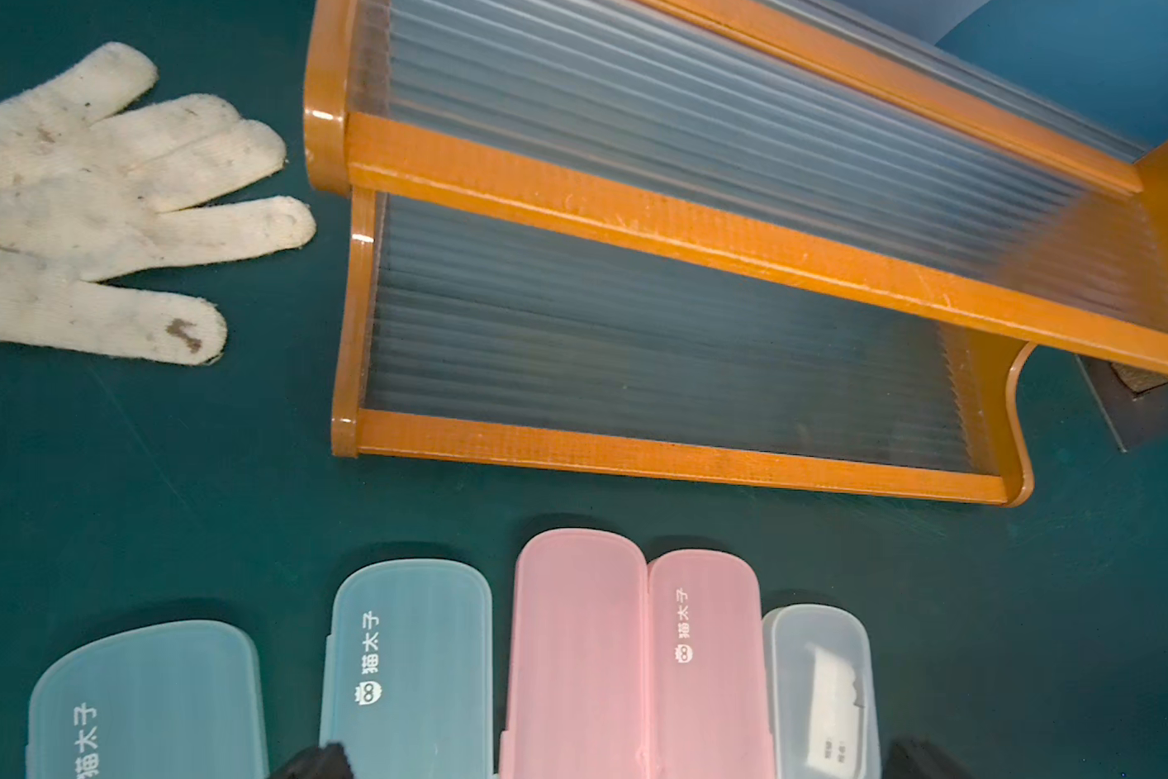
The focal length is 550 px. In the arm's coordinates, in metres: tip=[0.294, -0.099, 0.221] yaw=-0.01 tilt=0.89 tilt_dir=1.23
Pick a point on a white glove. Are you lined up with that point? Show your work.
White glove: at (51, 208)
Spot straight below the gripper: (470, 689)
Offset right in the picture ≈ -0.213 m
Offset up in the picture ≈ 0.204 m
Picture right, in the arm's axes = (cos(yaw), sin(yaw)) = (cos(-0.01), sin(-0.01)) = (1.000, -0.010)
Picture up, in the arm's axes = (-sin(yaw), cos(yaw)) = (0.010, 1.000)
Move = offset right * picture right + offset up * picture up = -0.213 * (1.000, -0.010) + 0.204 * (0.010, 1.000) = (-0.211, 0.206) m
New position = tip + move = (0.294, -0.099) + (-0.211, 0.206) = (0.083, 0.107) m
Length of the move = sqrt((-0.211)^2 + 0.206^2) = 0.295 m
Lined up (within 0.02 m)? 0.295 >= 0.02, so no
